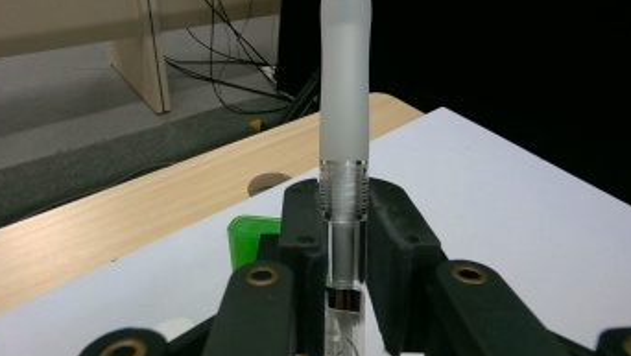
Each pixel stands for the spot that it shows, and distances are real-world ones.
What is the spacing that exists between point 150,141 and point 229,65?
2.464 ft

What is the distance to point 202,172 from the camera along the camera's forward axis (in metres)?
0.389

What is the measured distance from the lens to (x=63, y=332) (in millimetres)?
230

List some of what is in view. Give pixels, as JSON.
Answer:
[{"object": "pen", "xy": [344, 137]}]

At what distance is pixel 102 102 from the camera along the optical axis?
169.8 centimetres

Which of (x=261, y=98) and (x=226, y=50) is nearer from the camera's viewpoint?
(x=261, y=98)

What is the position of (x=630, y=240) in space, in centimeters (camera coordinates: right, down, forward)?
(27.1, 5.4, 34.6)

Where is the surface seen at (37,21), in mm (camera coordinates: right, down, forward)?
(-868, -491, 1235)

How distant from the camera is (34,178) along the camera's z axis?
1.299 metres

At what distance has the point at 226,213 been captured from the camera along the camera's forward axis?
32.1 centimetres

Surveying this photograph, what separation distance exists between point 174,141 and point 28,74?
883 millimetres

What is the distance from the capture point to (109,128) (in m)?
1.558

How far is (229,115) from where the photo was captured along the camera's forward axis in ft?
5.667

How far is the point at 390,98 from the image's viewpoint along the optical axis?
543 mm

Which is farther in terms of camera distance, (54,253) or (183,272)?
(54,253)

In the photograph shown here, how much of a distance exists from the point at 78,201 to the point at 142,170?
3.708 feet

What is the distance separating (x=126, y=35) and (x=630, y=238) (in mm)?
1531

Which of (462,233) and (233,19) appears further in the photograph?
(233,19)
